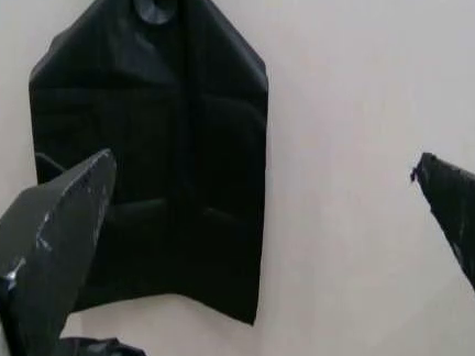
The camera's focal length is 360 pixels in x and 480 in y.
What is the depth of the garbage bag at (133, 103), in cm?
43.8
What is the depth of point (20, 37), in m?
0.481
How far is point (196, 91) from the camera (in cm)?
44.8
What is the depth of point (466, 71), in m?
0.440
